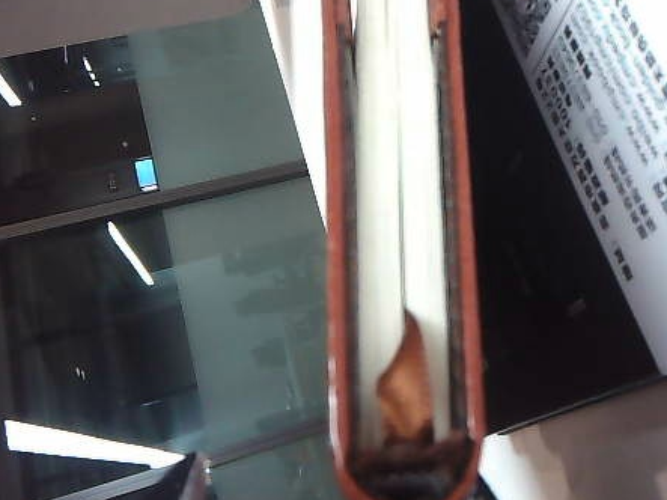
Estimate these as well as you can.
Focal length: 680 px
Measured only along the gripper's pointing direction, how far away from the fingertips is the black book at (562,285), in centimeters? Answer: 5.8 centimeters.
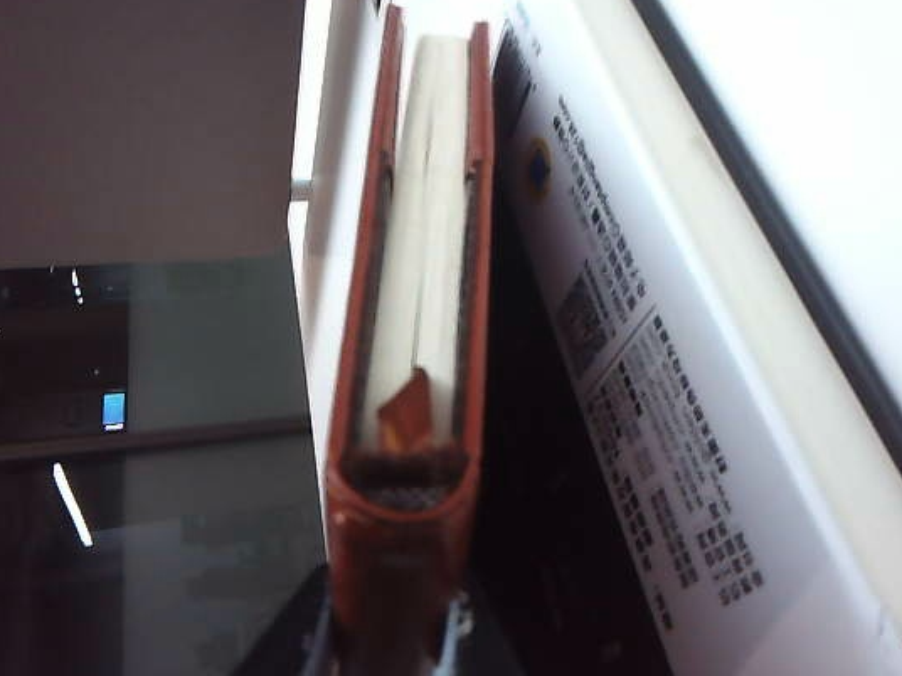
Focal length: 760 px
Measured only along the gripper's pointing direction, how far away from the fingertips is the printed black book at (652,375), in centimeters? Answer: 4.6 centimeters.
